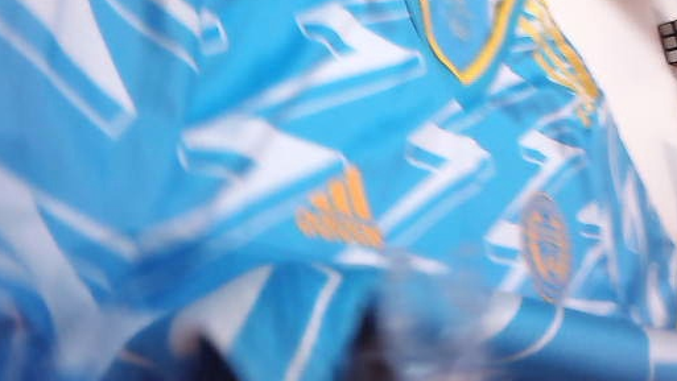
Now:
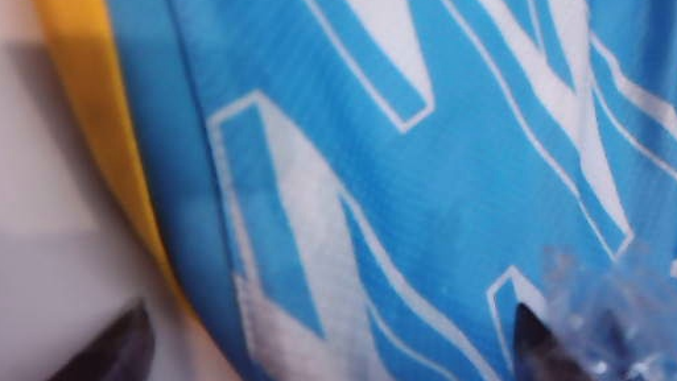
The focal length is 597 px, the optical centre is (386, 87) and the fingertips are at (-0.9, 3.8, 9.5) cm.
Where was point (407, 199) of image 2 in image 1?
out of view
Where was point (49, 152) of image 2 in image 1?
out of view
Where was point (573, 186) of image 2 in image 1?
[40, 60]
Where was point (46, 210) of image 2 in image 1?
out of view
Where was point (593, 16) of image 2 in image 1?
out of view
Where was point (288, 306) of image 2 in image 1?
out of view
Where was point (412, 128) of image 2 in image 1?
out of view
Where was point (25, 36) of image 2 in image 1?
out of view
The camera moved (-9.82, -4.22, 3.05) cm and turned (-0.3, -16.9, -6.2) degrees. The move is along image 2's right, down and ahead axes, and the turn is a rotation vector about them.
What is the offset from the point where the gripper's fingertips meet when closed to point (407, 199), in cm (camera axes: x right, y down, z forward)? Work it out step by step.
Match in image 1: out of view, so can't triangulate
Depth by eye ≈ 14.2 cm
Right of the camera = (x - centre x) · depth / focal length = (407 - 386) · 14.2 / 597 = 0.5 cm
Down from the camera = (y - centre y) · depth / focal length = (199 - 87) · 14.2 / 597 = 2.7 cm
From the fingertips = (right, down, depth) - fingertips = (0.5, 2.7, 14.2) - (-0.9, 3.8, 9.5) = (1.4, -1.1, 4.7) cm
Between the fingers? no
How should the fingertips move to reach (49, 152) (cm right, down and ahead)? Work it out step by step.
Match in image 1: out of view, so can't triangulate
Depth by eye ≈ 10.2 cm
Right of the camera = (x - centre x) · depth / focal length = (49 - 386) · 10.2 / 597 = -5.8 cm
Down from the camera = (y - centre y) · depth / focal length = (152 - 87) · 10.2 / 597 = 1.1 cm
From the fingertips = (right, down, depth) - fingertips = (-5.8, 1.1, 10.2) - (-0.9, 3.8, 9.5) = (-4.9, -2.7, 0.7) cm
Between the fingers? no
